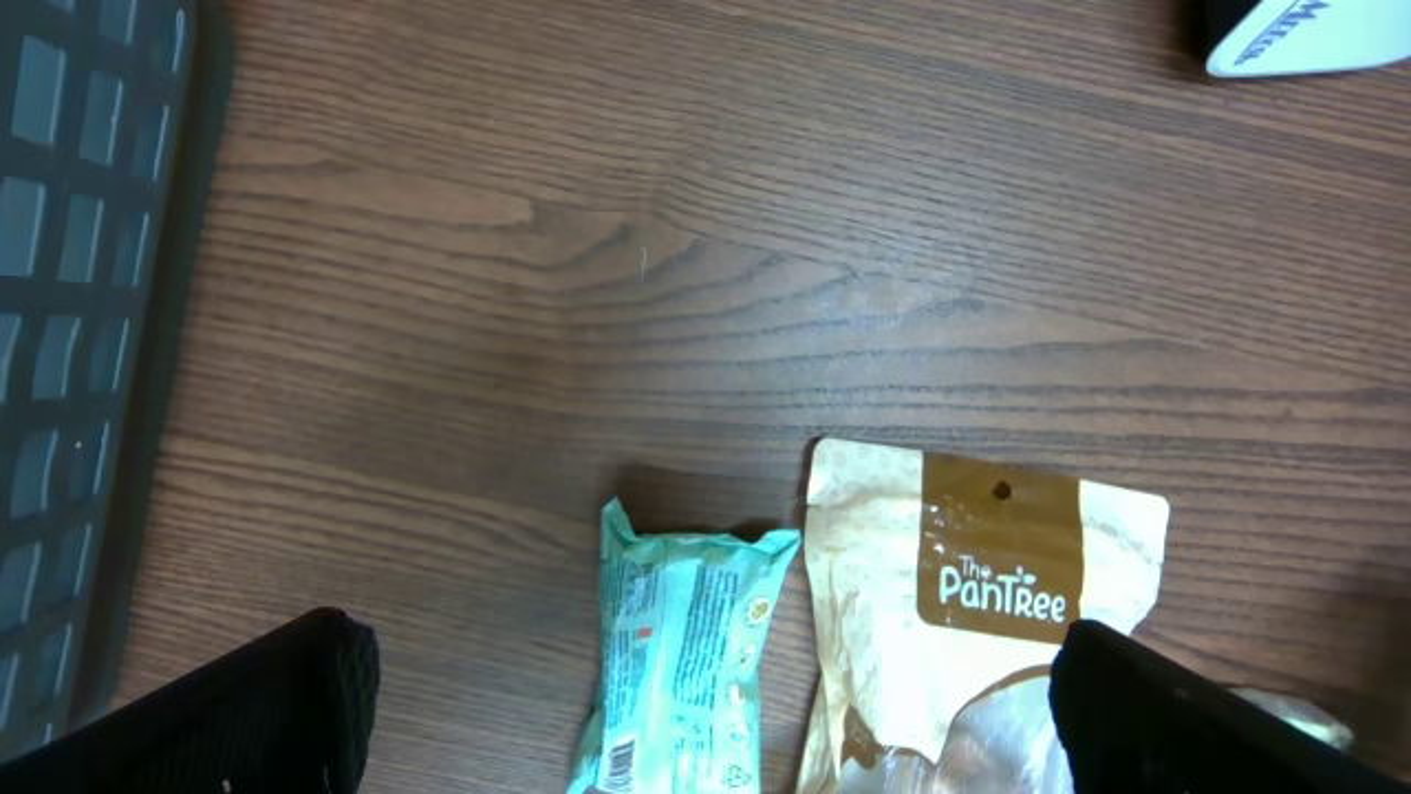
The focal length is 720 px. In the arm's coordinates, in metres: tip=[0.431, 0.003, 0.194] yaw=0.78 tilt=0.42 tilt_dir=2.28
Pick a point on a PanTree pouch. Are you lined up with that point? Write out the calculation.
PanTree pouch: pixel (966, 552)
Where the gripper would land: (689, 462)
Error right in the image ~ 0.106 m
Error up in the image ~ -0.031 m
Image right, in the arm's axes = (cos(yaw), sin(yaw)) = (cos(0.78), sin(0.78)) = (0.711, 0.703)
Image up, in the arm's axes = (-sin(yaw), cos(yaw)) = (-0.703, 0.711)
Move = error right * image right + error up * image up = 0.106 * (0.711, 0.703) + (-0.031) * (-0.703, 0.711) = (0.097, 0.052) m
Target = tip + move = (0.431, 0.003) + (0.097, 0.052) = (0.528, 0.055) m
Length of the move = sqrt(0.097**2 + 0.052**2) = 0.110 m
Lined up (within 0.02 m)? 0.110 >= 0.02, so no
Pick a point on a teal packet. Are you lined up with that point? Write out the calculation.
Teal packet: pixel (688, 585)
Where the gripper would land: (689, 462)
Error right in the image ~ 0.000 m
Error up in the image ~ -0.042 m
Image right, in the arm's axes = (cos(yaw), sin(yaw)) = (cos(0.78), sin(0.78)) = (0.711, 0.703)
Image up, in the arm's axes = (-sin(yaw), cos(yaw)) = (-0.703, 0.711)
Move = error right * image right + error up * image up = 0.000 * (0.711, 0.703) + (-0.042) * (-0.703, 0.711) = (0.030, -0.030) m
Target = tip + move = (0.431, 0.003) + (0.030, -0.030) = (0.461, -0.027) m
Length of the move = sqrt(0.030**2 + (-0.030)**2) = 0.042 m
Lined up (within 0.02 m)? 0.042 >= 0.02, so no
